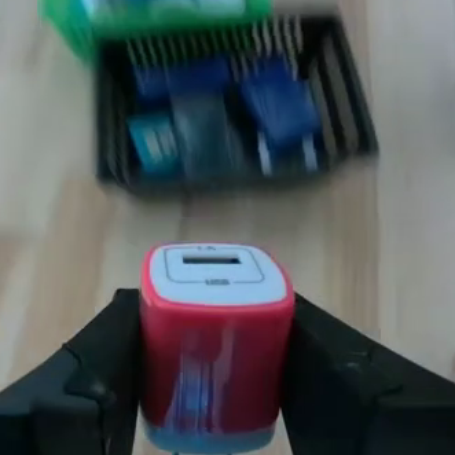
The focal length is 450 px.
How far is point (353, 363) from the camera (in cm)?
6.8
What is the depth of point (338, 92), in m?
0.26
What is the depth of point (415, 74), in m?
0.31
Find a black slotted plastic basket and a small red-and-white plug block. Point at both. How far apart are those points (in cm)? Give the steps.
Black slotted plastic basket: pixel (347, 94), depth: about 25.6 cm
Small red-and-white plug block: pixel (212, 337), depth: about 7.7 cm
Difference in the image plane: about 13.7 cm
Depth difference = 25.6 - 7.7 = 17.9 cm
Straight-line distance = sqrt(difference in the image plane^2 + depth difference^2) = sqrt(13.7^2 + 17.9^2) = 22.5 cm
